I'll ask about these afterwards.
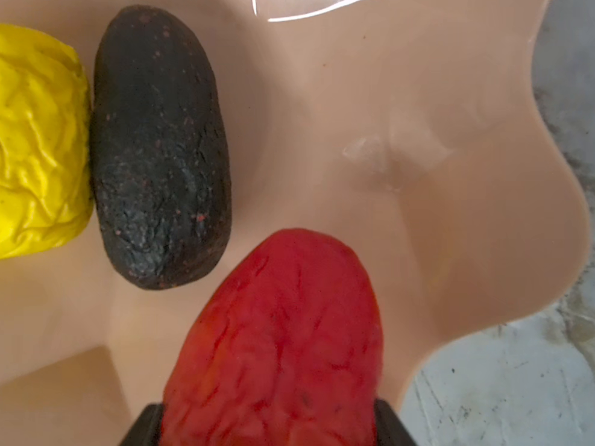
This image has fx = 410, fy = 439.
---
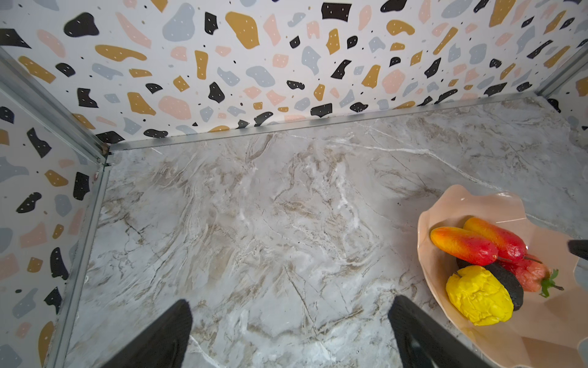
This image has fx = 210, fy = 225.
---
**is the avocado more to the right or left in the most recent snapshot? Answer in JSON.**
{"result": "right"}

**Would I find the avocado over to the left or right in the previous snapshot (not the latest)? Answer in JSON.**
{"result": "left"}

